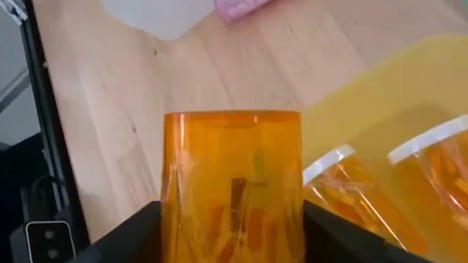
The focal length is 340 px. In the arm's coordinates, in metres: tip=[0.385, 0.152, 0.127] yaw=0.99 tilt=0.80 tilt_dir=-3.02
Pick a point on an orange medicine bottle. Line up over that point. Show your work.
Orange medicine bottle: at (231, 215)
Where the gripper would land: (235, 216)
Offset right in the image ≈ 0.011 m
Offset up in the image ≈ -0.001 m
Image right, in the arm's axes = (cos(yaw), sin(yaw)) = (cos(0.99), sin(0.99)) = (0.549, 0.836)
Image up, in the arm's axes = (-sin(yaw), cos(yaw)) = (-0.836, 0.549)
Move = offset right × image right + offset up × image up = 0.011 × (0.549, 0.836) + (-0.001) × (-0.836, 0.549) = (0.007, 0.009) m
Goal = tip + move = (0.385, 0.152) + (0.007, 0.009) = (0.392, 0.161) m
Length of the move = √(0.007² + 0.009²) = 0.011 m
Lined up before the move (within 0.02 m)? 0.011 < 0.02, so yes
